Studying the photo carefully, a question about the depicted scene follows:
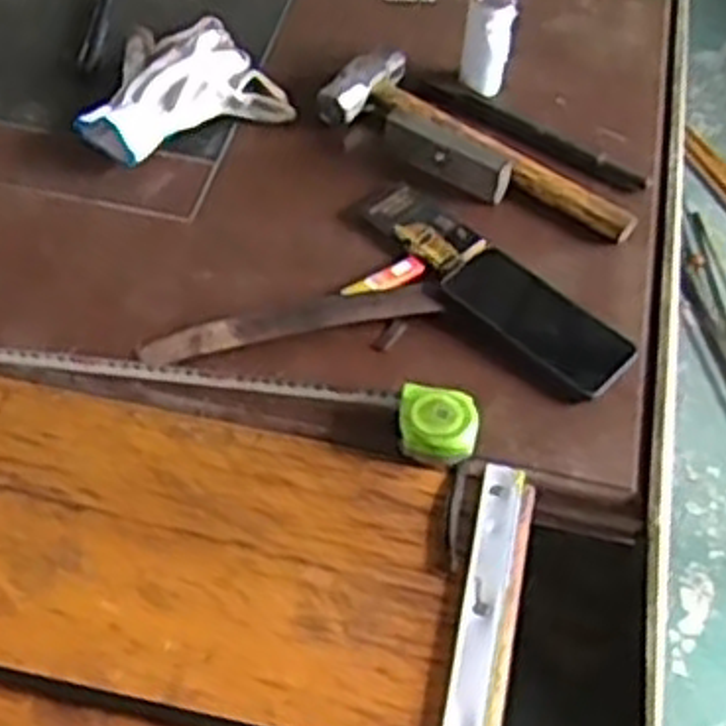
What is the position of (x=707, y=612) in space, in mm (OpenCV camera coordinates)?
(485, 351, 1621)

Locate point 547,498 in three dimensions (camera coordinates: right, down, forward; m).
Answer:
(0.138, 0.101, 0.856)

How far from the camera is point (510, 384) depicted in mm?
887

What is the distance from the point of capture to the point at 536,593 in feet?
5.199

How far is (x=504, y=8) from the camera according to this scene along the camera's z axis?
1.046 m

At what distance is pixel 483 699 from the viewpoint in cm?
73.4

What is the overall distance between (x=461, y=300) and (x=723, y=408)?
1.049 m

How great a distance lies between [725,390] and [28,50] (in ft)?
4.026

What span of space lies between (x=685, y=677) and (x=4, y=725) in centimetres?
108.6

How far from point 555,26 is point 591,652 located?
83.3cm

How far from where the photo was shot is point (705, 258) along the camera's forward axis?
2040 millimetres

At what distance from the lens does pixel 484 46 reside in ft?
3.543

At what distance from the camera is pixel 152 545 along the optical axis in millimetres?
796

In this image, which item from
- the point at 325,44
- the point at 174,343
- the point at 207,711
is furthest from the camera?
the point at 325,44

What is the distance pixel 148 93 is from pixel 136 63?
0.173ft

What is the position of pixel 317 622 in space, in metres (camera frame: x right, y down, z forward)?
(-0.030, 0.172, 0.768)

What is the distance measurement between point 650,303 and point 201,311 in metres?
0.380

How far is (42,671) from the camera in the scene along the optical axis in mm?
738

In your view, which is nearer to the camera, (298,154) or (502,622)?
(502,622)

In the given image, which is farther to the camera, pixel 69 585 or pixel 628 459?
pixel 628 459

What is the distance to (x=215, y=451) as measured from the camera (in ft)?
2.771

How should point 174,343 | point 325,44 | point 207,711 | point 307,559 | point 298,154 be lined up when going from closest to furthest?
point 207,711
point 307,559
point 174,343
point 298,154
point 325,44

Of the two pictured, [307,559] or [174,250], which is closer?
[307,559]
